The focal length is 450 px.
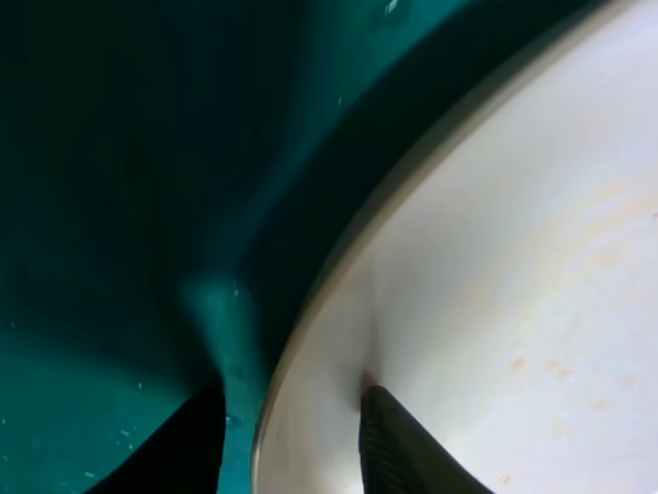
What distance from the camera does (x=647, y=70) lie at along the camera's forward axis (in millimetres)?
72

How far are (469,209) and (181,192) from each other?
0.047 m

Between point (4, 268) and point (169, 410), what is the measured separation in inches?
1.71

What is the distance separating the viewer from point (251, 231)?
7.1 cm

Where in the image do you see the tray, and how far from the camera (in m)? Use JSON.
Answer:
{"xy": [510, 275], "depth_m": 0.087}

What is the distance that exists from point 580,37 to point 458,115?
2.0 centimetres

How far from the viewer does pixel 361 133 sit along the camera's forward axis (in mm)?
67

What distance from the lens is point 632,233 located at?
0.089 meters

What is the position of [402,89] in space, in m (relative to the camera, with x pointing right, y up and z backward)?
(0.010, 0.022, -0.065)

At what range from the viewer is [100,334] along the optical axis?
0.078m

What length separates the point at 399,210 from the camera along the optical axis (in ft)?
0.245

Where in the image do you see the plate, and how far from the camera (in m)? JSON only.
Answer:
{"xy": [538, 276], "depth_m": 0.089}

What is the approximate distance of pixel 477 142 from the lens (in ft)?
0.234

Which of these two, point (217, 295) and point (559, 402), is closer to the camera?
point (217, 295)

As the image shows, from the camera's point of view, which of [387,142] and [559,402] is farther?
[559,402]

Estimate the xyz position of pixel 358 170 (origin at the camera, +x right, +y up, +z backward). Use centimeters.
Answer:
(0.4, 1.2, -7.0)

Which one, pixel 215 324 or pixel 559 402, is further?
pixel 559 402

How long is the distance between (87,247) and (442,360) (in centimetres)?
7.1

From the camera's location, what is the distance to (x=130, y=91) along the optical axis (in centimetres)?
5.6
